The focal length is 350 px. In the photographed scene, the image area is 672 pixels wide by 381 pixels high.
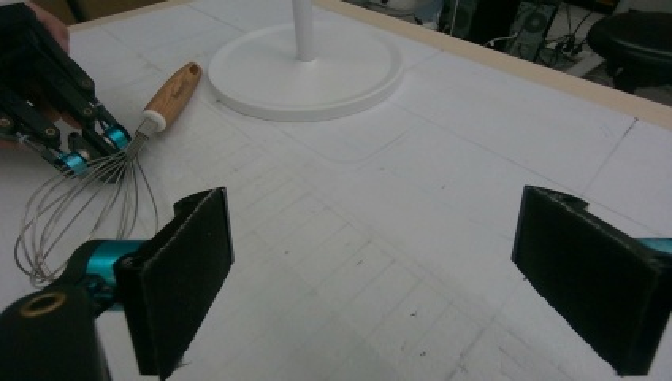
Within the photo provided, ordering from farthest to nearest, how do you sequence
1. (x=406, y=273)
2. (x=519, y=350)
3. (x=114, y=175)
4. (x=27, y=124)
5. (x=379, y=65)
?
(x=379, y=65), (x=114, y=175), (x=27, y=124), (x=406, y=273), (x=519, y=350)

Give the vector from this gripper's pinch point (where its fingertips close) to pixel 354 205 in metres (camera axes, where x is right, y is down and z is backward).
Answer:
(0.004, 0.004, -0.121)

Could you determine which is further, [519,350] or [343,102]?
[343,102]

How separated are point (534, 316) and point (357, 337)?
3.62 inches

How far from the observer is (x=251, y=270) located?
0.654 ft

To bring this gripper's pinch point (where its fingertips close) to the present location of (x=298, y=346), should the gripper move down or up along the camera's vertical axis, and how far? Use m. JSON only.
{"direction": "down", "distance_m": 0.070}

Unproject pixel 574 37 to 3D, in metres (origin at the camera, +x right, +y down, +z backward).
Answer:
(1.216, -0.777, -1.740)

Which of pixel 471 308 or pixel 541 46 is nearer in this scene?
pixel 471 308

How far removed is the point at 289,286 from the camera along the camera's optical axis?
0.629ft

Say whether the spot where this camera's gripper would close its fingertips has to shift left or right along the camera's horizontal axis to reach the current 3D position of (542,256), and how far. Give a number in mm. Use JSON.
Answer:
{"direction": "right", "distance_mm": 44}

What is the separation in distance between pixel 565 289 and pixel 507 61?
1.206 ft

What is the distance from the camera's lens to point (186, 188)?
24.9 centimetres

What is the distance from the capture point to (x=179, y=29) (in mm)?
466

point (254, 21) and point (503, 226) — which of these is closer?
point (503, 226)

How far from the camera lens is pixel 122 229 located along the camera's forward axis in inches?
8.81

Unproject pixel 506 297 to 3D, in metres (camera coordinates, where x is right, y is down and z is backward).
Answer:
(0.091, 0.057, -0.183)

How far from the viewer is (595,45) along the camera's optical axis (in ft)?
3.137

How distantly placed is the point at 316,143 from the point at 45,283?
196mm

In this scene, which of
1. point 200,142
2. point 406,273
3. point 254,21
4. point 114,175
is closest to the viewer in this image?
point 406,273

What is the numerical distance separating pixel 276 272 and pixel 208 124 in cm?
17.0

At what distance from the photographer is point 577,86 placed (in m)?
0.335

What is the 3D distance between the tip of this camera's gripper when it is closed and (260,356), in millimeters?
101

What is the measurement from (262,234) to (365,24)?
1.203ft

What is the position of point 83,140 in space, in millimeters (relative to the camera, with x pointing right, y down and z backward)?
(-176, -35, -239)

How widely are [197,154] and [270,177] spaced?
6.9 centimetres

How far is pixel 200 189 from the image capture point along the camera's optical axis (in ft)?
0.813

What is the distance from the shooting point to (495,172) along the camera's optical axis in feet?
0.826
